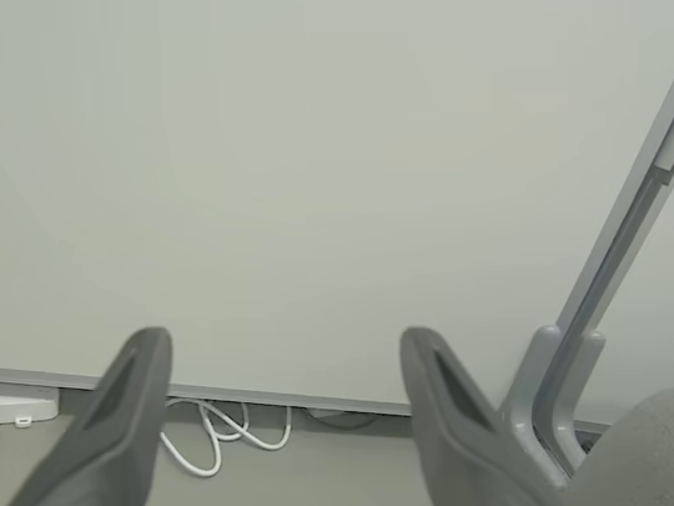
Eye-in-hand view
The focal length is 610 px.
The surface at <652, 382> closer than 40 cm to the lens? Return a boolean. False
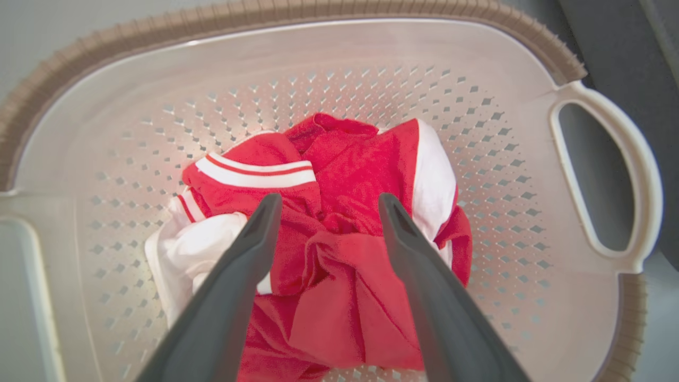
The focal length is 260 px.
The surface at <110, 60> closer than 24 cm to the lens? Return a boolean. True
